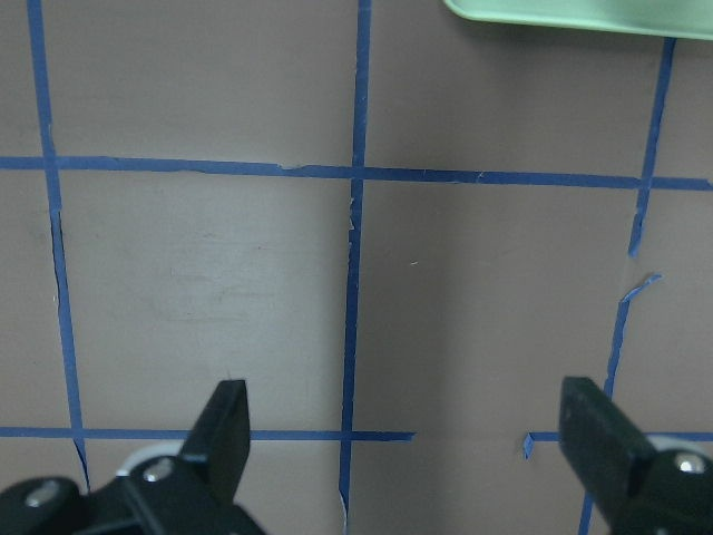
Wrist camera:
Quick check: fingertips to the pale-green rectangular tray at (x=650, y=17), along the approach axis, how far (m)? Roughly 0.28 m.
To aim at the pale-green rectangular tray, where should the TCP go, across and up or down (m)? I'd say 0.20 m to the right and 0.18 m up.
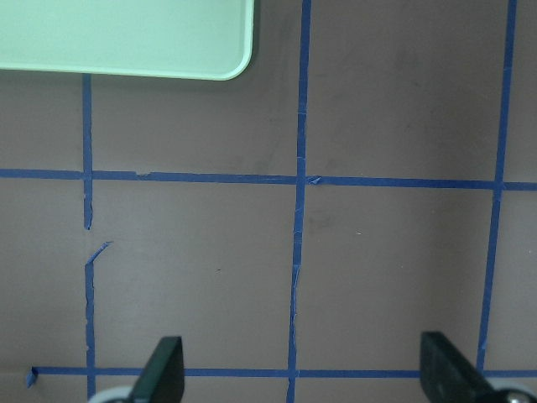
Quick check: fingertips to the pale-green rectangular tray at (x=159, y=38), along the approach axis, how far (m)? Roughly 0.29 m.
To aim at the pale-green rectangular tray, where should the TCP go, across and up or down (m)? I'd say 0.14 m to the left and 0.21 m up.
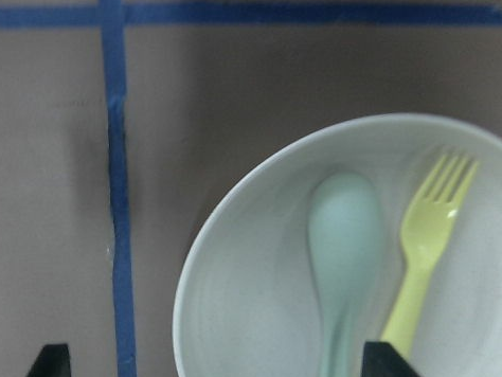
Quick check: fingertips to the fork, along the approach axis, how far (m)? Roughly 0.09 m.
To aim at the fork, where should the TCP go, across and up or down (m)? I'd say 0.11 m to the right and 0.03 m up.
